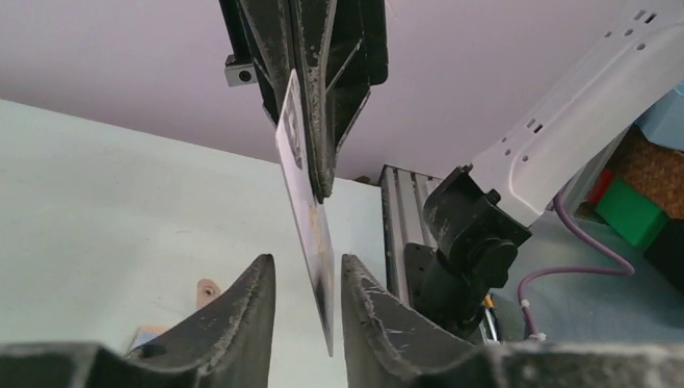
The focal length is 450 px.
<question>depth of the point at (2, 160)
(A) 25.9 cm
(B) 50.9 cm
(C) 100.2 cm
(D) 197.1 cm</question>
<answer>B</answer>
<question>depth of the point at (29, 1)
(A) 61.8 cm
(B) 144.2 cm
(C) 220.1 cm
(D) 94.4 cm</question>
<answer>A</answer>
<question>depth of the point at (639, 134)
(A) 68.1 cm
(B) 116.7 cm
(C) 342.7 cm
(D) 199.9 cm</question>
<answer>A</answer>
<question>depth of the point at (143, 8)
(A) 111.0 cm
(B) 62.5 cm</question>
<answer>B</answer>
<question>depth of the point at (77, 161)
(A) 5.4 cm
(B) 25.3 cm
(C) 11.7 cm
(D) 54.5 cm</question>
<answer>D</answer>
